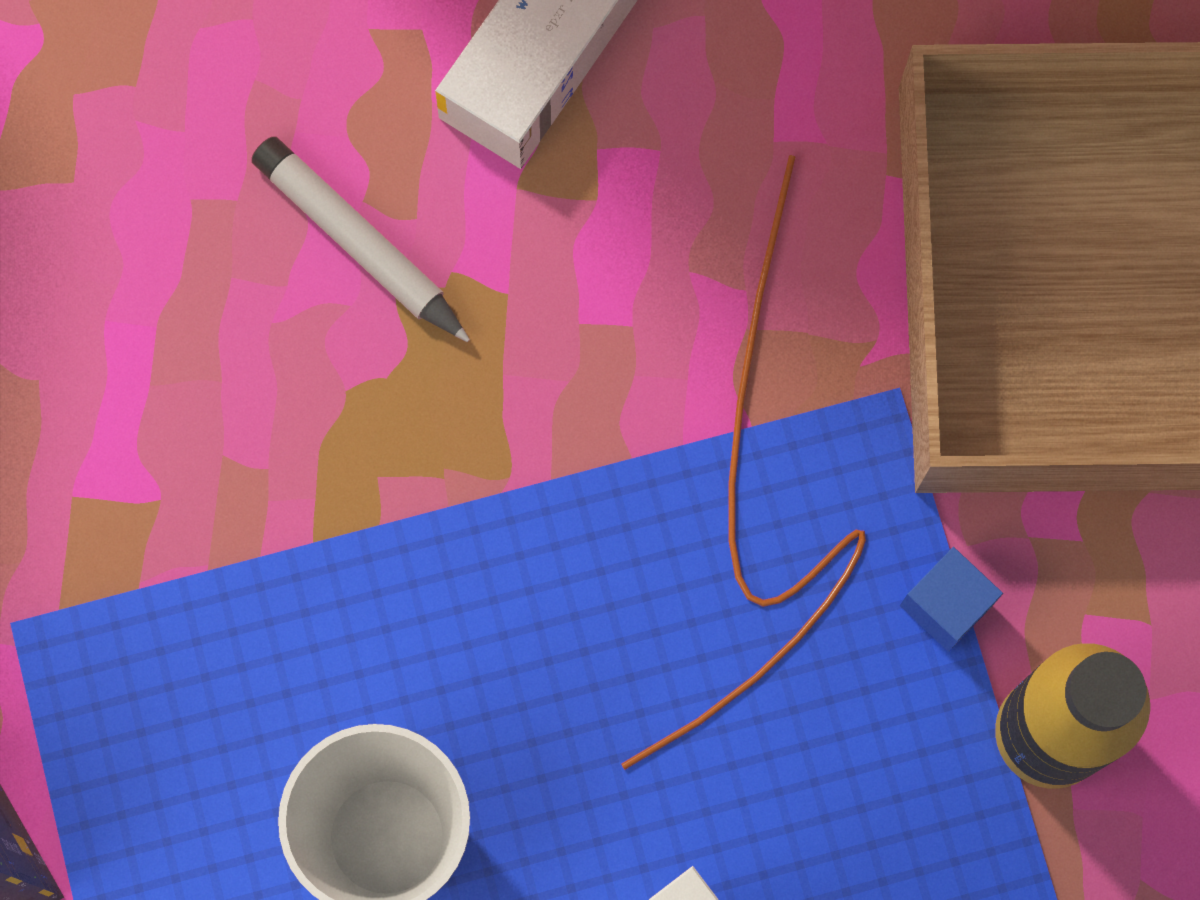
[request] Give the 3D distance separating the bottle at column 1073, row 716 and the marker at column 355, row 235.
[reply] 0.4 m
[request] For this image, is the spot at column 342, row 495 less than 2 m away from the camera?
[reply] Yes
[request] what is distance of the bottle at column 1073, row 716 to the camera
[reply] 1.1 m
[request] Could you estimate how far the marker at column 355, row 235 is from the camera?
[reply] 1.3 m
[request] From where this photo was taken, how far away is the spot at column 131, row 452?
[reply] 1.2 m
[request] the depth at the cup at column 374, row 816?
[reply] 1.2 m
